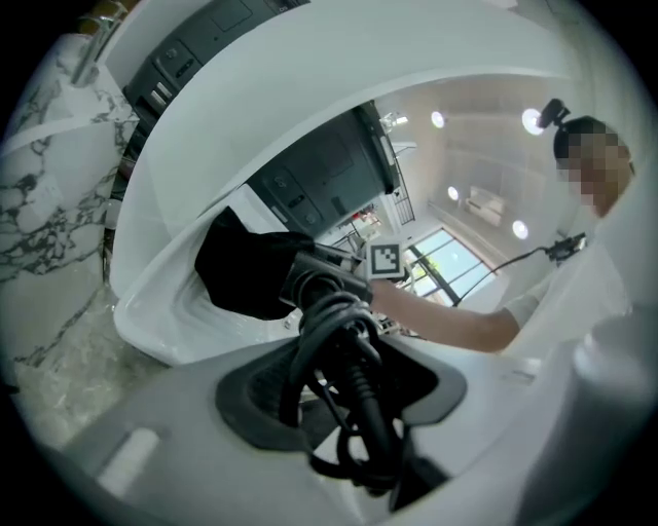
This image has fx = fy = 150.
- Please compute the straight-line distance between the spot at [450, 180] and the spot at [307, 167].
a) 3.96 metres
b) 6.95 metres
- b)
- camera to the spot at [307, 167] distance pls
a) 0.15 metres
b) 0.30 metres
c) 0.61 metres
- c)
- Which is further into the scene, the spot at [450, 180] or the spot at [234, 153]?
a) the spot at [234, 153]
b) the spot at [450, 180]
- b)
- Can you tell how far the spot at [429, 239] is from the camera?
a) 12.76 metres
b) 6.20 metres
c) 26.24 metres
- b)
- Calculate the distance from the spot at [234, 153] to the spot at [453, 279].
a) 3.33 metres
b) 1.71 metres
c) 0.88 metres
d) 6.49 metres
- d)
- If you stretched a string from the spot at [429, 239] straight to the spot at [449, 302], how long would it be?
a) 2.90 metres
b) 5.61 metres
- a)
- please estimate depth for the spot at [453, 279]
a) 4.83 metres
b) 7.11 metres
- a)
